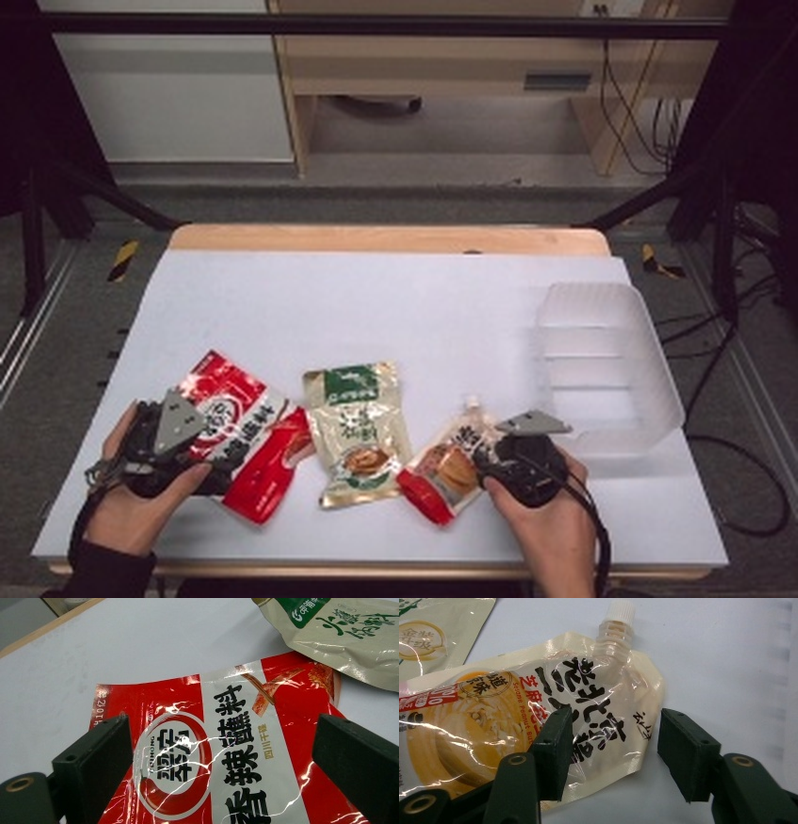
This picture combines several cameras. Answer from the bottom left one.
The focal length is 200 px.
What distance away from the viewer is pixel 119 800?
0.501 ft

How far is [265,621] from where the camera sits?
0.228m

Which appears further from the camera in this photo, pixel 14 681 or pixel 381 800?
pixel 14 681

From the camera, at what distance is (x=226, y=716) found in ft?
0.561

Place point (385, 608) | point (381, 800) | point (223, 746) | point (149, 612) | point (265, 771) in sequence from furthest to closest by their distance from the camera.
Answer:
point (149, 612), point (385, 608), point (223, 746), point (265, 771), point (381, 800)

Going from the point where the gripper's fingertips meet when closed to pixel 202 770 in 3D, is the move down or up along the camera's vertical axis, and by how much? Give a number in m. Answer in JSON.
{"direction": "down", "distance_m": 0.038}

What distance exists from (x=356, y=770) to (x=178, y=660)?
192mm

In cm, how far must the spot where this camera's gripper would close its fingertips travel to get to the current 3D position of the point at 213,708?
6.6

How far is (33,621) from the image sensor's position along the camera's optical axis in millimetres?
1108

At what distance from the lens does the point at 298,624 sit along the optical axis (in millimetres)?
180

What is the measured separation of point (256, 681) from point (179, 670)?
0.283ft

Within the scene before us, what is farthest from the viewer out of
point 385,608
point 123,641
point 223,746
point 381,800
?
point 123,641

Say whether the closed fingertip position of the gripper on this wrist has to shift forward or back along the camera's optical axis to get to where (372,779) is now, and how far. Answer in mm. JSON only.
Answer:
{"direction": "back", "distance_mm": 47}

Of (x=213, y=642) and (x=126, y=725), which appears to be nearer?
(x=126, y=725)

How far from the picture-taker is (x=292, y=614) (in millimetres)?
180

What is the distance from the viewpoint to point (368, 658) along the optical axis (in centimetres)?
14.8

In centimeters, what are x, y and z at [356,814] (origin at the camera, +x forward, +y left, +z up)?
(11.0, -8.6, -5.7)

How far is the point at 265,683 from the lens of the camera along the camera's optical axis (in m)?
0.167

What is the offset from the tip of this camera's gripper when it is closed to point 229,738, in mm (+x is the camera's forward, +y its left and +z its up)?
(47, -13, -15)

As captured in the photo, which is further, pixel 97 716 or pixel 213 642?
pixel 213 642

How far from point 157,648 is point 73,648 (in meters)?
0.139

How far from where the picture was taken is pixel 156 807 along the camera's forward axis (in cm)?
14.6

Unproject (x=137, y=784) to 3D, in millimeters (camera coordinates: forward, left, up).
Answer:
(157, 47, -57)

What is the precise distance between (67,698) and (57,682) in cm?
4.1

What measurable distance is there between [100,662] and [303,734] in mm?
245

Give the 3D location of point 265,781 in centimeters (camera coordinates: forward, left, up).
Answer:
(13.4, -4.4, -4.7)

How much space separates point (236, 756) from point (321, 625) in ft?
0.458
